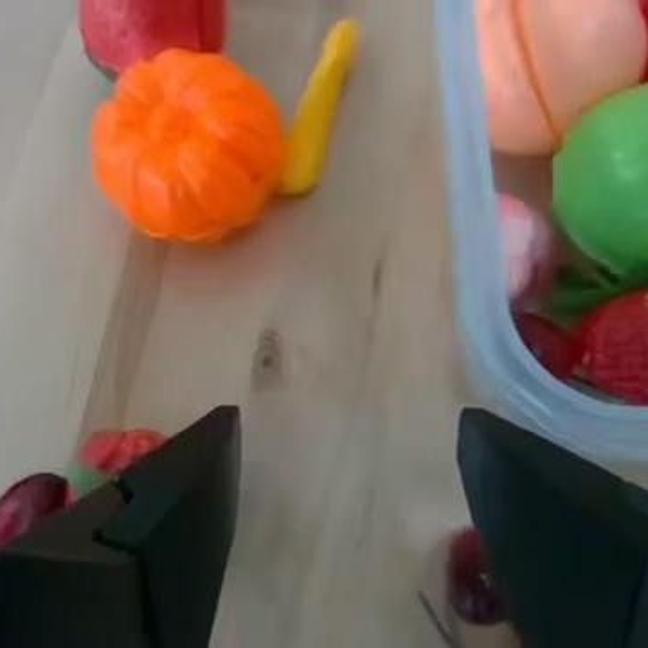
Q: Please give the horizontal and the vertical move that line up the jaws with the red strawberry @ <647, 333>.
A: Right 70 mm, then up 9 mm.
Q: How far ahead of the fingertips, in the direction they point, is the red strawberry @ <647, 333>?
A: Around 28 mm.
